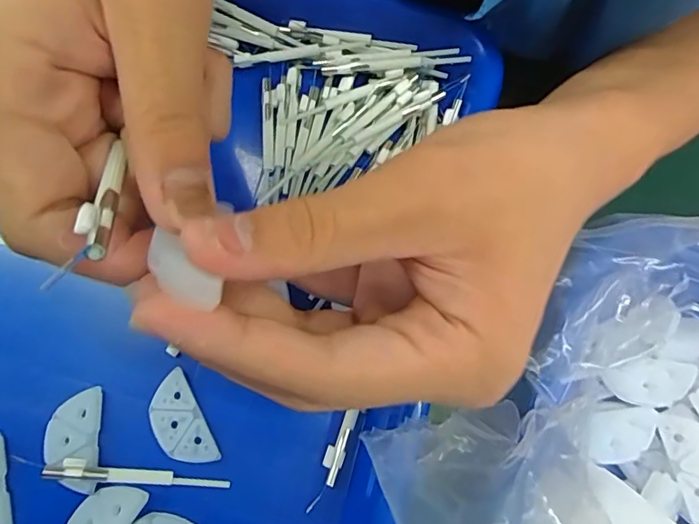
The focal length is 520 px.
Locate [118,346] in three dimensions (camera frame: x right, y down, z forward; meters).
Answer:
(-0.099, 0.036, 0.215)

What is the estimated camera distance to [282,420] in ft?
0.717

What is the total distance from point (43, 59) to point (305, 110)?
0.463 feet

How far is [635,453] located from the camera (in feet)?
0.705

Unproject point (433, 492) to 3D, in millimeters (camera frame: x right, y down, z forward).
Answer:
(26, 73, 165)

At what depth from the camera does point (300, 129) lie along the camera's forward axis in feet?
0.814

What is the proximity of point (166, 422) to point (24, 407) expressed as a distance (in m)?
0.061

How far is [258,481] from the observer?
8.22 inches

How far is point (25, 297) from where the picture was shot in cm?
22.0

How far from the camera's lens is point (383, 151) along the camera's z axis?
0.247 m

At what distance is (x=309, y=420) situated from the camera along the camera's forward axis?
219mm

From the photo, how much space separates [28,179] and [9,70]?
0.026 m

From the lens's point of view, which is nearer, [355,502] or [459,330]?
[459,330]

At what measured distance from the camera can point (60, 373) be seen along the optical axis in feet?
0.690

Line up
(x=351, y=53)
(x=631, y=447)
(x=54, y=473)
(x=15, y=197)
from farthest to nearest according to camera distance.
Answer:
(x=351, y=53)
(x=631, y=447)
(x=54, y=473)
(x=15, y=197)

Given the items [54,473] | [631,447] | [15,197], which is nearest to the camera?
[15,197]

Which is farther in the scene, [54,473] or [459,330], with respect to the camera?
[54,473]

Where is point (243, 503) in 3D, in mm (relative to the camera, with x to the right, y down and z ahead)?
(-43, 97, 205)

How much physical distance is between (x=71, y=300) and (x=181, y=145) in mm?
130

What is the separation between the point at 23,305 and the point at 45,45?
141mm

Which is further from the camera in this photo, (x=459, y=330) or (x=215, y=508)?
(x=215, y=508)

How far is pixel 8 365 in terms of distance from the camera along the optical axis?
0.692ft

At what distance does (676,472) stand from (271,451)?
0.522 feet
